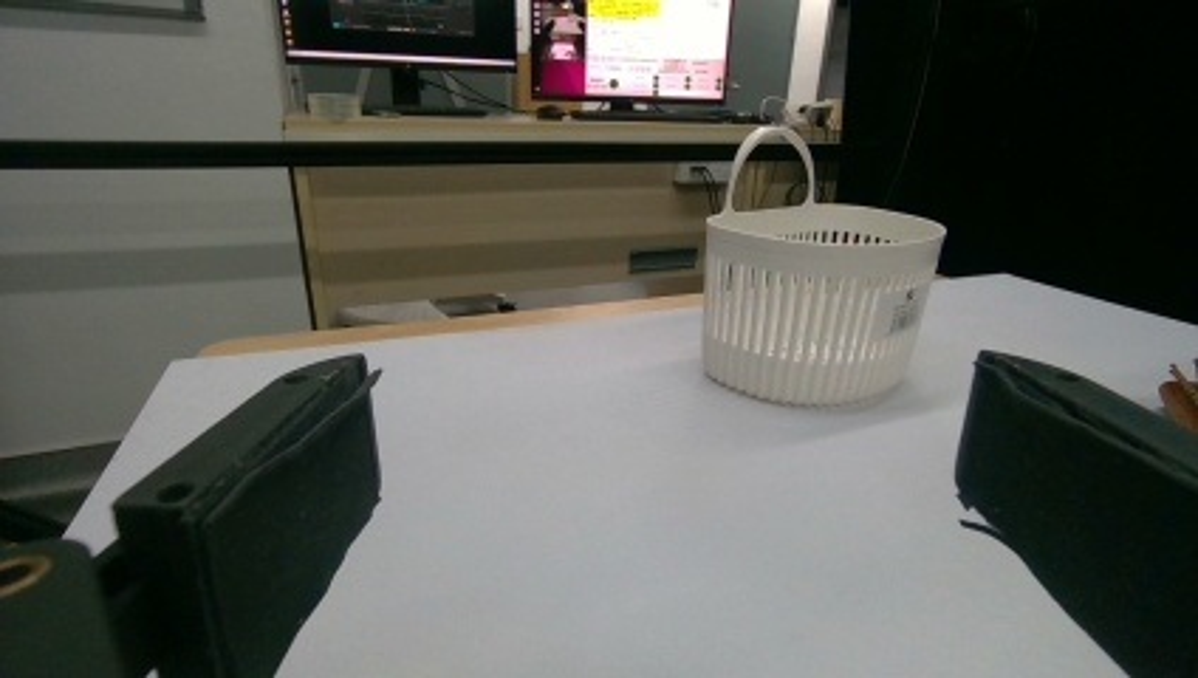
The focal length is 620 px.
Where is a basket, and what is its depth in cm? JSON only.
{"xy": [820, 269], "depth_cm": 33.6}
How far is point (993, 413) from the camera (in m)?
0.083
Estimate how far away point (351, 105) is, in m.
1.294
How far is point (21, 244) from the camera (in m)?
1.122
